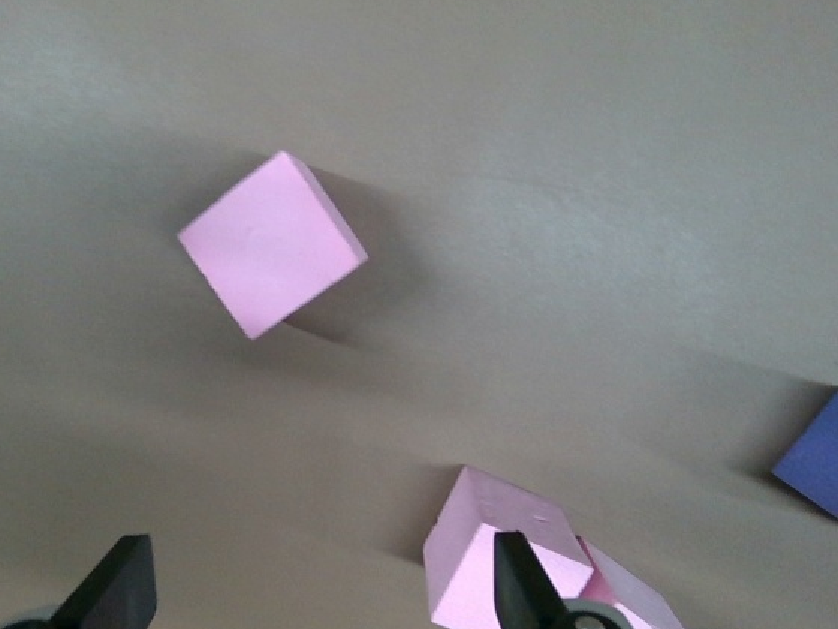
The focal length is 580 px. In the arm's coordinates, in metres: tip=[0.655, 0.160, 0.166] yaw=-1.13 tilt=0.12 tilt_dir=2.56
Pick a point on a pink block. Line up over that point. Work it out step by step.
Pink block: pixel (274, 241)
Going straight down, the gripper lands at: (369, 381)
Offset right in the image ≈ -0.037 m
Offset up in the image ≈ 0.081 m
Image right, in the arm's axes = (cos(yaw), sin(yaw)) = (cos(-1.13), sin(-1.13)) = (0.427, -0.904)
Image up, in the arm's axes = (-sin(yaw), cos(yaw)) = (0.904, 0.427)
Move = offset right × image right + offset up × image up = -0.037 × (0.427, -0.904) + 0.081 × (0.904, 0.427) = (0.057, 0.068) m
Goal = tip + move = (0.655, 0.160) + (0.057, 0.068) = (0.712, 0.228) m
Distance to move = √(0.057² + 0.068²) = 0.089 m
Already lined up (within 0.02 m)? 0.089 ≥ 0.02, so no
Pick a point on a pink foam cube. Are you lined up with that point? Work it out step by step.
Pink foam cube: pixel (614, 586)
Going straight down, the gripper lands at: (369, 381)
Offset right in the image ≈ 0.129 m
Offset up in the image ≈ -0.099 m
Image right, in the arm's axes = (cos(yaw), sin(yaw)) = (cos(-1.13), sin(-1.13)) = (0.427, -0.904)
Image up, in the arm's axes = (-sin(yaw), cos(yaw)) = (0.904, 0.427)
Move = offset right × image right + offset up × image up = 0.129 × (0.427, -0.904) + (-0.099) × (0.904, 0.427) = (-0.034, -0.159) m
Goal = tip + move = (0.655, 0.160) + (-0.034, -0.159) = (0.621, 0.001) m
Distance to move = √((-0.034)² + (-0.159)²) = 0.163 m
Lined up (within 0.02 m)? 0.163 ≥ 0.02, so no
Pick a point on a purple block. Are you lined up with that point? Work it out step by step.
Purple block: pixel (810, 466)
Going straight down, the gripper lands at: (369, 381)
Offset right in the image ≈ 0.232 m
Offset up in the image ≈ -0.040 m
Image right, in the arm's axes = (cos(yaw), sin(yaw)) = (cos(-1.13), sin(-1.13)) = (0.427, -0.904)
Image up, in the arm's axes = (-sin(yaw), cos(yaw)) = (0.904, 0.427)
Move = offset right × image right + offset up × image up = 0.232 × (0.427, -0.904) + (-0.040) × (0.904, 0.427) = (0.063, -0.227) m
Goal = tip + move = (0.655, 0.160) + (0.063, -0.227) = (0.718, -0.067) m
Distance to move = √(0.063² + (-0.227)²) = 0.236 m
Lined up (within 0.02 m)? 0.236 ≥ 0.02, so no
